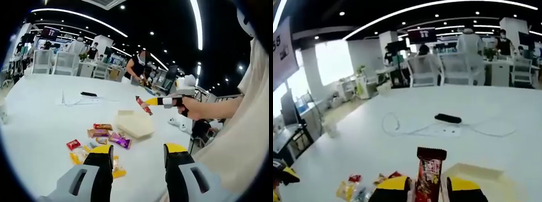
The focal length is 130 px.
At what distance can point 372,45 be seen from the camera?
5.753m

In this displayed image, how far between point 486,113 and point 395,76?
12.928 ft

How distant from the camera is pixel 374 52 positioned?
5.865 meters

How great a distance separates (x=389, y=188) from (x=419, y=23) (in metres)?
6.337

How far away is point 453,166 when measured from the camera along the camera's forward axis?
0.828 ft

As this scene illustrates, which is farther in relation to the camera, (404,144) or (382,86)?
(382,86)

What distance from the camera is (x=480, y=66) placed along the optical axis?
181.1 cm

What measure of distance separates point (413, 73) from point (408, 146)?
190.2 cm

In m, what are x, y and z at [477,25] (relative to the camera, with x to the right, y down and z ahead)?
(3.021, -3.716, 4.631)

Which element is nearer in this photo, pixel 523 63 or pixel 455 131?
pixel 455 131

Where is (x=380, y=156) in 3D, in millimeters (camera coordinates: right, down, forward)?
(-93, 180, 388)

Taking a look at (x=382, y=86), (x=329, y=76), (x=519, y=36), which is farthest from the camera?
(x=329, y=76)

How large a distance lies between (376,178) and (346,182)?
102 millimetres

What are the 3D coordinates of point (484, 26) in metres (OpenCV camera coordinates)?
(3.394, -3.702, 4.510)

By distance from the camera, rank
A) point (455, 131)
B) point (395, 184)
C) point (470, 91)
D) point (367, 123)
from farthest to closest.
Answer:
point (470, 91) > point (367, 123) > point (455, 131) > point (395, 184)

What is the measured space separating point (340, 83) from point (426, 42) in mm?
3382

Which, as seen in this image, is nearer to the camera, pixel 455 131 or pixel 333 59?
pixel 455 131

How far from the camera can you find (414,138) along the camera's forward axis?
1.456 feet

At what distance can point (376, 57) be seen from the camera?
5928 millimetres

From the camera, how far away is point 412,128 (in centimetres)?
50.7

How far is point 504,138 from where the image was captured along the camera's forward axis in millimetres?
317

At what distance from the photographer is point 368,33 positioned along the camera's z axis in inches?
208.92

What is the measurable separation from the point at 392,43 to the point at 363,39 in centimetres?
249.1
